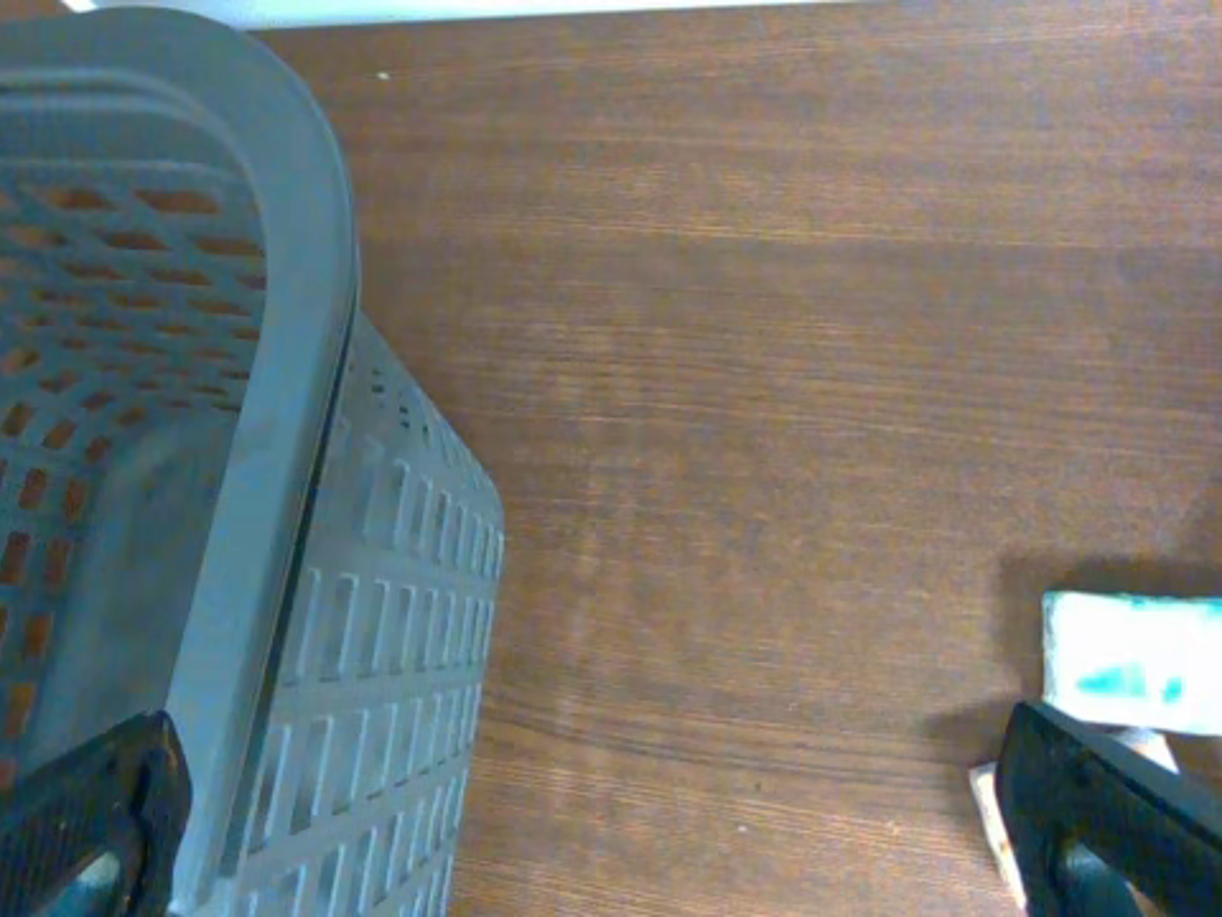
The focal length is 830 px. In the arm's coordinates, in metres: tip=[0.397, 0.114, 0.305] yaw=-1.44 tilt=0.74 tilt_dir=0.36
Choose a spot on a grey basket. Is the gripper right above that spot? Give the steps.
Grey basket: pixel (141, 500)
Spot straight below the gripper: (730, 696)
Gap right in the picture ~ -0.305 m
Gap up in the picture ~ 0.097 m
Picture right, in the arm's axes = (cos(yaw), sin(yaw)) = (cos(-1.44), sin(-1.44)) = (0.130, -0.991)
Picture up, in the arm's axes = (-sin(yaw), cos(yaw)) = (0.991, 0.130)
Move = gap right * picture right + gap up * picture up = -0.305 * (0.130, -0.991) + 0.097 * (0.991, 0.130) = (0.056, 0.315) m
New position = tip + move = (0.397, 0.114) + (0.056, 0.315) = (0.453, 0.429) m
Distance to move = sqrt(0.056**2 + 0.315**2) = 0.320 m
Lined up (within 0.02 m)? 0.320 >= 0.02, so no
